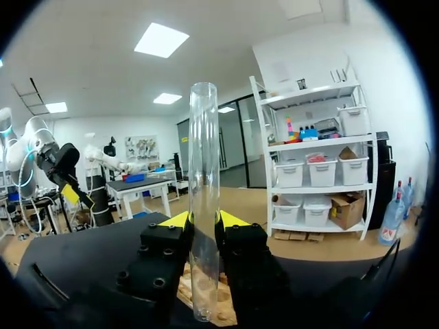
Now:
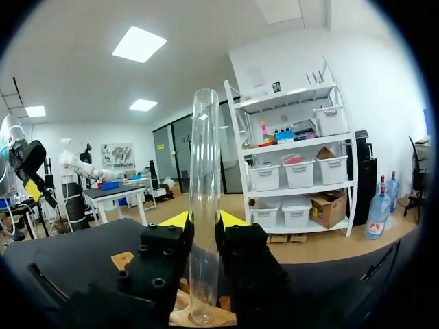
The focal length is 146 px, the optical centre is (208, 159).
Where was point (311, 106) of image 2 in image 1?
[335, 104]
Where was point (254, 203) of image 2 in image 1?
[277, 199]
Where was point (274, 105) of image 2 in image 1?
[299, 101]
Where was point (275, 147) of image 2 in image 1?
[299, 144]
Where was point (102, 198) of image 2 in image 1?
[126, 191]
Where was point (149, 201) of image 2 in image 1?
[172, 192]
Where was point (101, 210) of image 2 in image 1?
[126, 200]
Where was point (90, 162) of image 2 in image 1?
[114, 154]
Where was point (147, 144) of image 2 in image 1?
[171, 137]
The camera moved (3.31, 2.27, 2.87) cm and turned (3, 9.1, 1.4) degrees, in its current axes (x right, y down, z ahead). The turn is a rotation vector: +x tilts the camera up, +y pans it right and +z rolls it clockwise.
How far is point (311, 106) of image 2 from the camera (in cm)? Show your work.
Match in image 1: (335, 104)
Lens distortion: too large to triangulate
Estimated depth: about 128.3 cm
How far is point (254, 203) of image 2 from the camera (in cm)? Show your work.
Match in image 1: (277, 199)
Lens distortion: too large to triangulate
Estimated depth: about 127.9 cm
